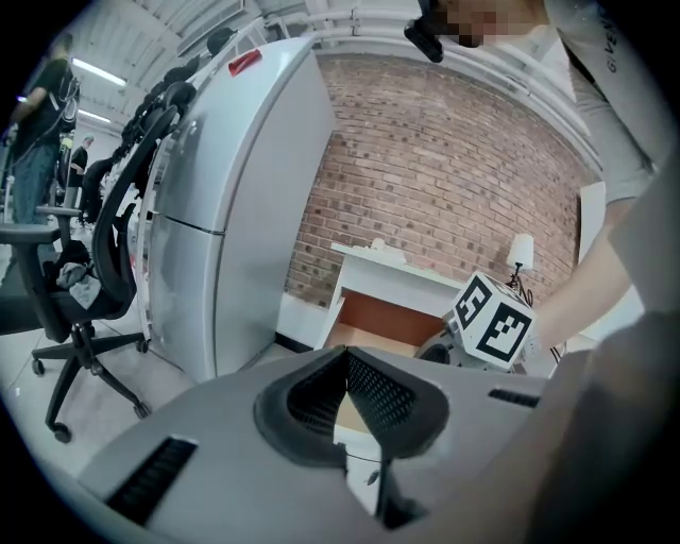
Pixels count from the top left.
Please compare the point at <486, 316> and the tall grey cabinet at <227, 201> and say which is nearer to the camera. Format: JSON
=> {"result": "point at <486, 316>"}
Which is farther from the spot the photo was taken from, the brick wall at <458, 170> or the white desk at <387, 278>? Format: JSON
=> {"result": "brick wall"}
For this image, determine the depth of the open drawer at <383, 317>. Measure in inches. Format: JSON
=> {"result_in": 15.9}
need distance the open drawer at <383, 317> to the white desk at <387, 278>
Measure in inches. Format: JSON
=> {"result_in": 4.8}
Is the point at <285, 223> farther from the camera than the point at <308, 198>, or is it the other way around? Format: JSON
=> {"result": "point at <308, 198>"}
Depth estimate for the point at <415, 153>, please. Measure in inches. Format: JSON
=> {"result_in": 30.6}
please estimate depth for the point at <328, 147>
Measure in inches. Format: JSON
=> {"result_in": 33.8}
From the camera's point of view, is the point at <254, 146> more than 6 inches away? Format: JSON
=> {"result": true}
